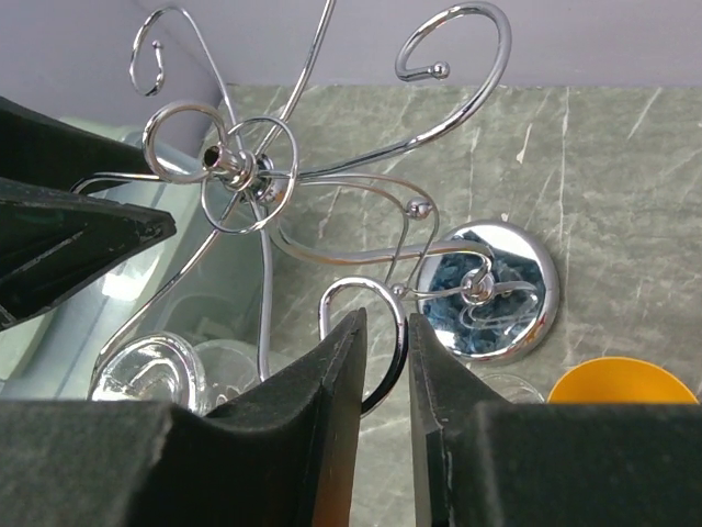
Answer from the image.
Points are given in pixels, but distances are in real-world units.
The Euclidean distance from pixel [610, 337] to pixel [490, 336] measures 10.9 cm.
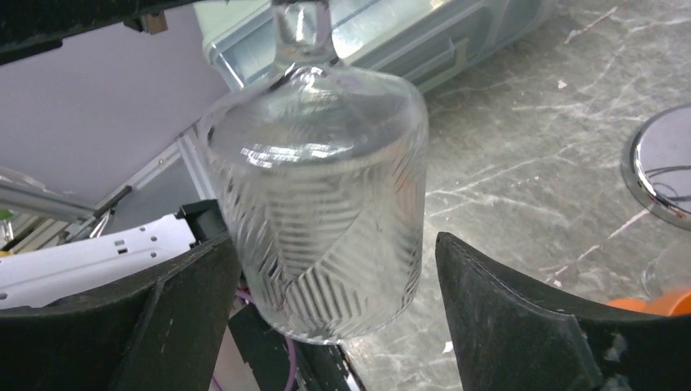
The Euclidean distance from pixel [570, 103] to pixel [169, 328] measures 51.4 cm.
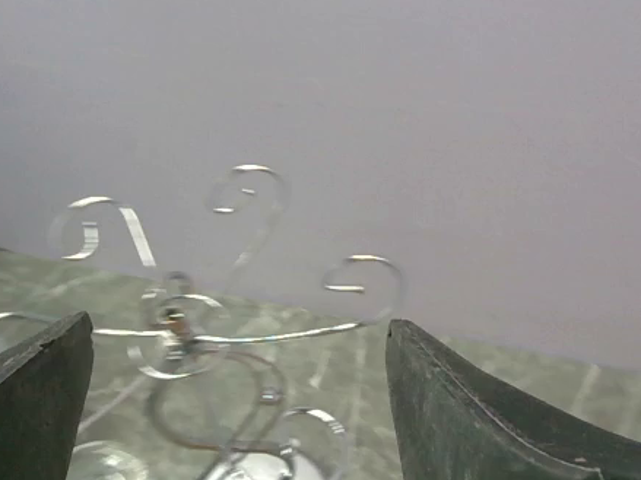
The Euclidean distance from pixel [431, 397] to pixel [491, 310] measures 58.5 cm.
